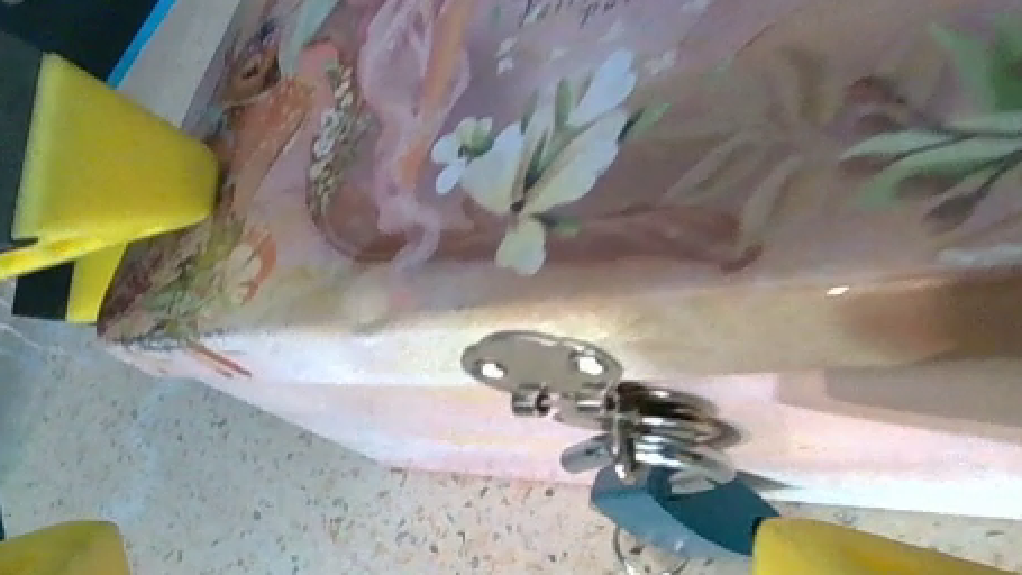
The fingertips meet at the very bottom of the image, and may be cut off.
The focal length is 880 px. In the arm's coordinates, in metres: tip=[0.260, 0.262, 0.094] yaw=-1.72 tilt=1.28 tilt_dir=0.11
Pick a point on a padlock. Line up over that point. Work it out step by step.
Padlock: pixel (683, 510)
Where the gripper would land: (445, 568)
Gap right in the image: about 0.003 m
Gap up in the image: about 0.024 m
Image right, in the arm's axes = (cos(yaw), sin(yaw)) = (cos(-1.72), sin(-1.72)) = (-0.149, -0.989)
Image up, in the arm's axes = (-sin(yaw), cos(yaw)) = (0.989, -0.149)
Move = gap right * image right + gap up * image up = 0.003 * (-0.149, -0.989) + 0.024 * (0.989, -0.149) = (0.023, -0.007) m
Goal = tip + move = (0.260, 0.262) + (0.023, -0.007) = (0.283, 0.255) m
Length of the move = sqrt(0.023^2 + (-0.007)^2) = 0.024 m
Already lined up (within 0.02 m)? 0.024 >= 0.02, so no
